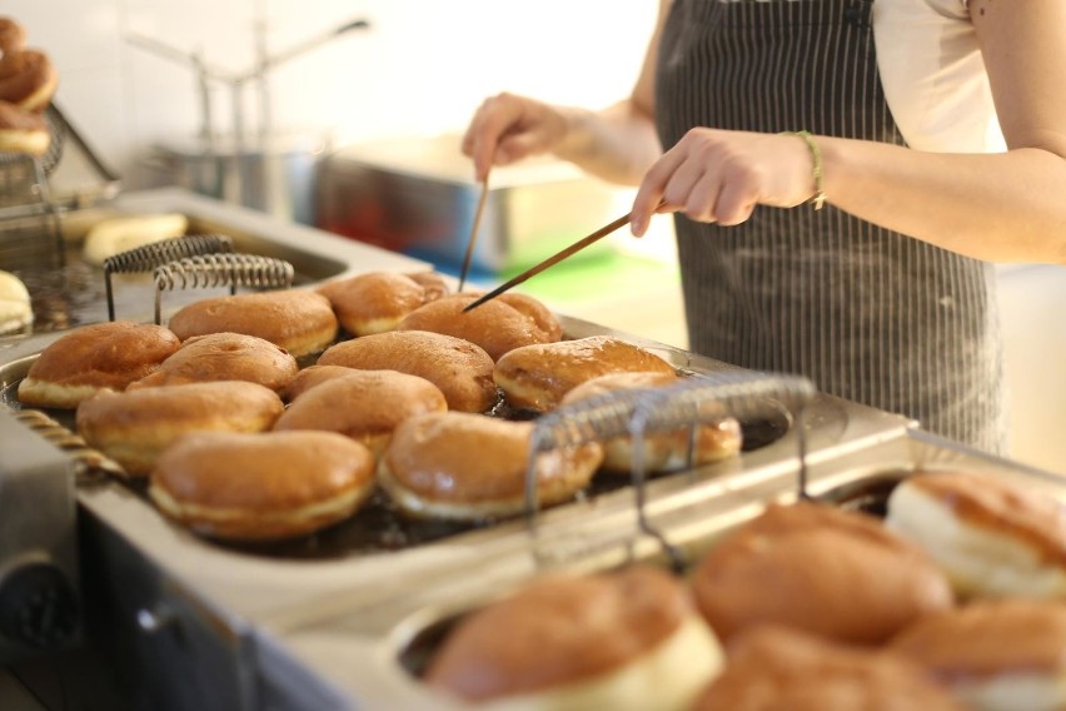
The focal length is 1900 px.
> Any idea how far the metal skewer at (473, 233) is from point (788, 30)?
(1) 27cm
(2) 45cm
1
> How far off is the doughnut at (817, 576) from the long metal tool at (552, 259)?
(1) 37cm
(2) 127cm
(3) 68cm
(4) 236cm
1
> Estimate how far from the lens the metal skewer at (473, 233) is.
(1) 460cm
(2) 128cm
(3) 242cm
2
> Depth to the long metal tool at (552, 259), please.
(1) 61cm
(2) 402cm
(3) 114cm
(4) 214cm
3
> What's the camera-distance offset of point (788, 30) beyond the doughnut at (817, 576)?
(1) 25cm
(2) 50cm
2
